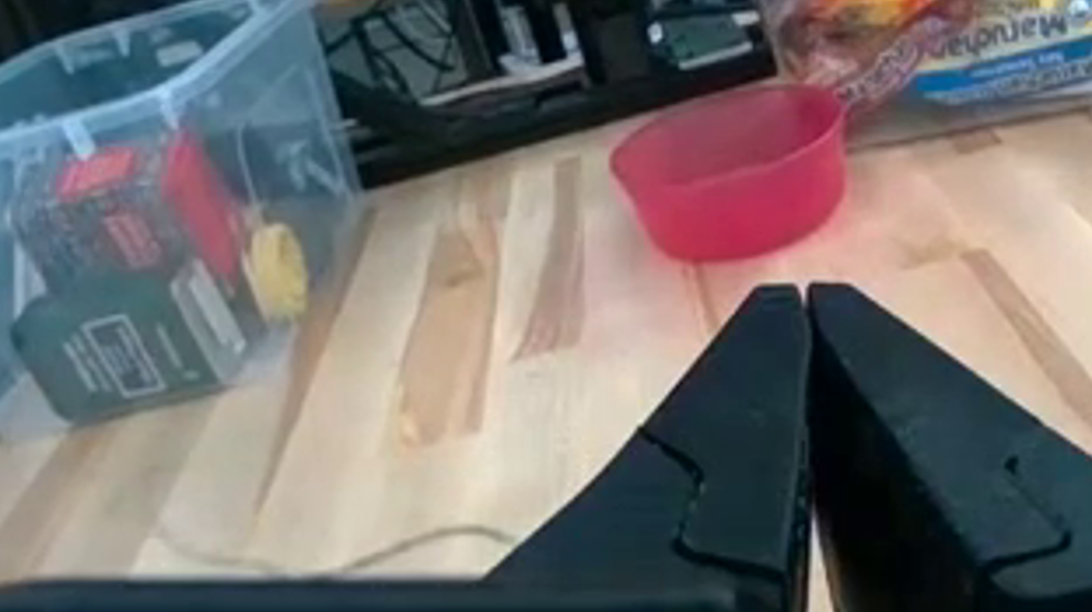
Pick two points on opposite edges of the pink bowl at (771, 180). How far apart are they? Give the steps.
Real size ≈ 10.1 cm
Edge pixels: (632, 201), (842, 148)
Size in the image = √((842 - 632)² + (201 - 148)²) = 217 px
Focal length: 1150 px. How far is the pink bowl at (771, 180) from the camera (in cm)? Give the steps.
Distance = focal length × real size / size in the image = 1150 × 10.1 / 217 = 53.5 cm
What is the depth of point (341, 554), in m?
0.40
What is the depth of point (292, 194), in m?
0.60
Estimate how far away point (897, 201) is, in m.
0.55
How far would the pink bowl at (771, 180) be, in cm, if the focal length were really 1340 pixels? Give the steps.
Distance = focal length × real size / size in the image = 1340 × 10.1 / 217 = 62.4 cm
